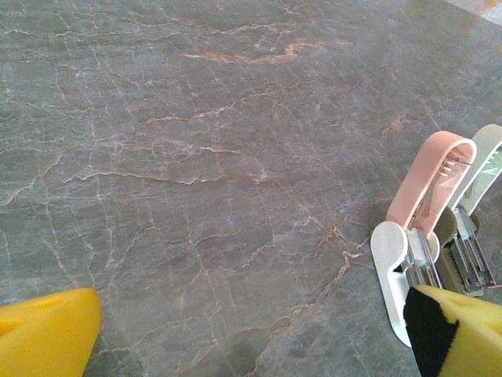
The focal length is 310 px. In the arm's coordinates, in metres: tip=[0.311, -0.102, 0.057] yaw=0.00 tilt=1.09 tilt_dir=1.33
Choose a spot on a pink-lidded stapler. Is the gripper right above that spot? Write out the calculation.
Pink-lidded stapler: at (405, 247)
Going straight down, the gripper lands at: (206, 328)
Offset right in the image ≈ 0.099 m
Offset up in the image ≈ 0.042 m
Image right, in the arm's axes = (cos(yaw), sin(yaw)) = (cos(0.00), sin(0.00)) = (1.000, 0.000)
Image up, in the arm's axes = (-sin(yaw), cos(yaw)) = (0.000, 1.000)
Move = offset right * image right + offset up * image up = 0.099 * (1.000, 0.000) + 0.042 * (0.000, 1.000) = (0.099, 0.042) m
New position = tip + move = (0.311, -0.102) + (0.099, 0.042) = (0.410, -0.060) m
Length of the move = sqrt(0.099^2 + 0.042^2) = 0.108 m
Lined up (within 0.02 m)? 0.108 >= 0.02, so no
